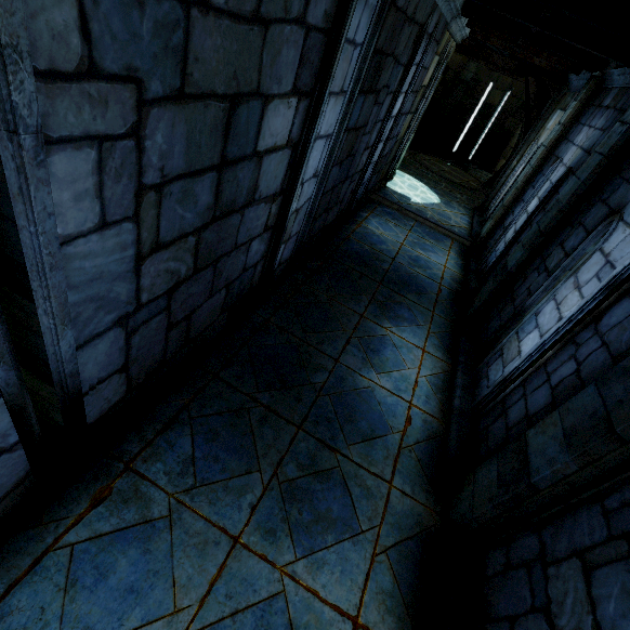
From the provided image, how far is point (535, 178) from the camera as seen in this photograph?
7.33m

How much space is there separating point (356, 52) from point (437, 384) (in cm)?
409

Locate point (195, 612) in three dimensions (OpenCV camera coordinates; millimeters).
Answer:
(-792, 1972, 2387)

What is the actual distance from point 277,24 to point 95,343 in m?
2.35

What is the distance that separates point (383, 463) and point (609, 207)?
3.76 m

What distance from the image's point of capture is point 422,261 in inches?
293

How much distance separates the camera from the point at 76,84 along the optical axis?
1310 millimetres

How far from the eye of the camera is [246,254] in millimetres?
3689

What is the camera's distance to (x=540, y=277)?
14.8 feet

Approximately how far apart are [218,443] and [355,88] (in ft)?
13.7

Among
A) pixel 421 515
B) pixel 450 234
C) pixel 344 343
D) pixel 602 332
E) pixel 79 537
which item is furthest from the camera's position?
pixel 450 234

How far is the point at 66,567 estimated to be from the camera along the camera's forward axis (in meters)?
2.34

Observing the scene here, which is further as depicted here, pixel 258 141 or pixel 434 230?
pixel 434 230

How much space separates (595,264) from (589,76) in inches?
253

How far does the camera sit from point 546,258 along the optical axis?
4.66 m

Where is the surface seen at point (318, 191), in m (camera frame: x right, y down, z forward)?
(0.06, -1.76, 4.85)

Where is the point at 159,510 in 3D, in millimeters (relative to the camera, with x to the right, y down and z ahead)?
(-1186, 1491, 2725)

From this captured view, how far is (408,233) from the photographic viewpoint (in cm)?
832

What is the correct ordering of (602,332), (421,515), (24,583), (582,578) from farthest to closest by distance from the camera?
(421,515) → (602,332) → (24,583) → (582,578)

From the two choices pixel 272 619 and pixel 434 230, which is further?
pixel 434 230

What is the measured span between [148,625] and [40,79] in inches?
117

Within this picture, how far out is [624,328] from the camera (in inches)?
104

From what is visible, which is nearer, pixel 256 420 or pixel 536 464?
pixel 536 464
